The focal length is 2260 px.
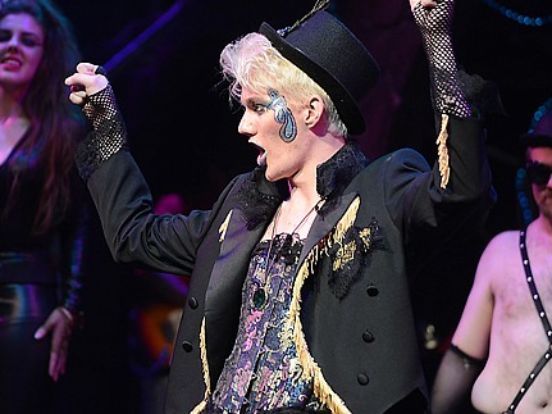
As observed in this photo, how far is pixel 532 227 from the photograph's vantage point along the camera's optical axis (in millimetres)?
9182

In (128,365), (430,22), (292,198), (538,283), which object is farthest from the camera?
(128,365)

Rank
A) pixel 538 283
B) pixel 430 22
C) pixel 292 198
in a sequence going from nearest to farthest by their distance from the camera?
pixel 430 22
pixel 292 198
pixel 538 283

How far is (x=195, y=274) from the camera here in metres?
6.11

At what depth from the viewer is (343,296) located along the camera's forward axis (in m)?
5.58

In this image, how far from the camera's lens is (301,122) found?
590cm

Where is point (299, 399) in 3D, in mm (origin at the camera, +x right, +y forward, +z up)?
(57, 5557, -472)

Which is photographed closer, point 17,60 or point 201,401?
point 201,401

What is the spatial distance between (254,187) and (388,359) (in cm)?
96

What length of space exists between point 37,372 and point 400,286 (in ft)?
11.1

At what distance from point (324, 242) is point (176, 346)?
631mm

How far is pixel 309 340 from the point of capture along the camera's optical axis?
5599 mm

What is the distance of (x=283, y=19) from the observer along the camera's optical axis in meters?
10.9

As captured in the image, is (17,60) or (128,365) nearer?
(17,60)

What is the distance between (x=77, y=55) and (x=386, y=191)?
4.25m

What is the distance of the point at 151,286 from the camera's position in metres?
12.1

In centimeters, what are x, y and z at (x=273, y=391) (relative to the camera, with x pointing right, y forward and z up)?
(-1, 560, -46)

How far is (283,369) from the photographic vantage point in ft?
18.4

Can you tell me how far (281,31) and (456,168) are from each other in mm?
1184

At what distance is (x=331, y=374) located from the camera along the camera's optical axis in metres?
5.47

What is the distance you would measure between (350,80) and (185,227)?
782 millimetres

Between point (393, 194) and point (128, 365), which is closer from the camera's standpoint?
point (393, 194)

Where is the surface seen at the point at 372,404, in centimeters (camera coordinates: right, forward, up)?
(23, 536, -47)
